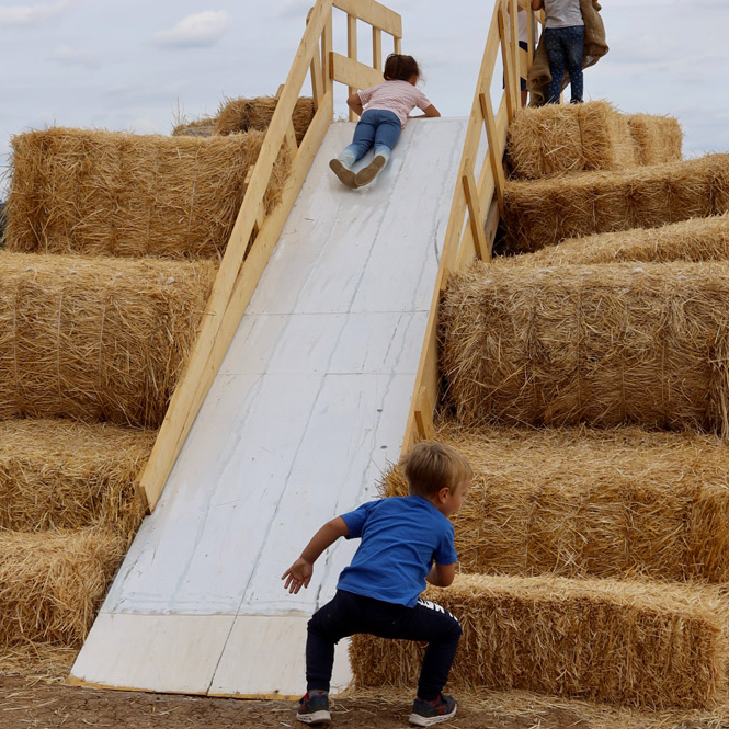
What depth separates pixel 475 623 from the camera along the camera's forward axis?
12.6 ft

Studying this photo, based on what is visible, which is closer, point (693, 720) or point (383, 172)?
point (693, 720)

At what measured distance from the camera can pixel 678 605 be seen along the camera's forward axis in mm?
3775

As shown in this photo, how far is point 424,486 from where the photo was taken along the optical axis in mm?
3661

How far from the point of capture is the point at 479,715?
368 cm

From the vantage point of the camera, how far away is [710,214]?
22.1 feet

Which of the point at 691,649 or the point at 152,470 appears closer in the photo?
the point at 691,649

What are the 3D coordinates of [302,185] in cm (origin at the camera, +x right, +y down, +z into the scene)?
(-39, -113, 723)

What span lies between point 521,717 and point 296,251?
3528 mm

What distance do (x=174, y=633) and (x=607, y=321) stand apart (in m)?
2.27

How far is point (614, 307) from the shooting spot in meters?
5.06

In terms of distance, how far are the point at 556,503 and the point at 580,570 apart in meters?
0.27

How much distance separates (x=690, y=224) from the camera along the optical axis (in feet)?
20.2

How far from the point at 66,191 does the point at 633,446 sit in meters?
4.07

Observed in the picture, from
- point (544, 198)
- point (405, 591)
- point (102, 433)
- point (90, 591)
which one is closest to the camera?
point (405, 591)

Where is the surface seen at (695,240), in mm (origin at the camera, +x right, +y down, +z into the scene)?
(1692, -633, 5804)

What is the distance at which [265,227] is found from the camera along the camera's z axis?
6.56m

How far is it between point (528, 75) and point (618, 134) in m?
1.37

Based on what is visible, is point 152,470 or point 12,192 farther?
point 12,192

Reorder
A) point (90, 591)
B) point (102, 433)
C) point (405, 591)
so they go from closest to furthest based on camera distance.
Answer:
point (405, 591) → point (90, 591) → point (102, 433)

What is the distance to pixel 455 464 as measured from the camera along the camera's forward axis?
3.64 meters

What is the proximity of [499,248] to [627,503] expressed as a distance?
3.18 m

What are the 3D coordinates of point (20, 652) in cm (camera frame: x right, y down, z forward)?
(-133, 111, 448)
